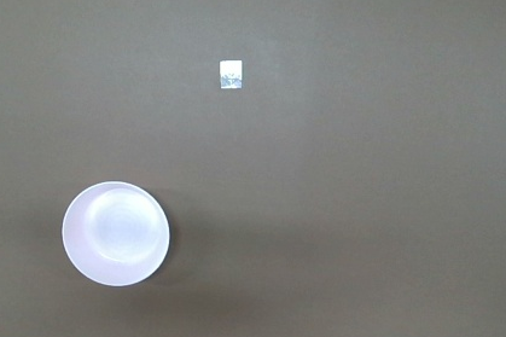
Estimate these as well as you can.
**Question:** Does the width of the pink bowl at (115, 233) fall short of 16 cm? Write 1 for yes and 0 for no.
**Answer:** 1

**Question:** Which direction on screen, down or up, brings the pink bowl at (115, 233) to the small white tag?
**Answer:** up

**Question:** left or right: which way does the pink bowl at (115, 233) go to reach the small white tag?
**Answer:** right

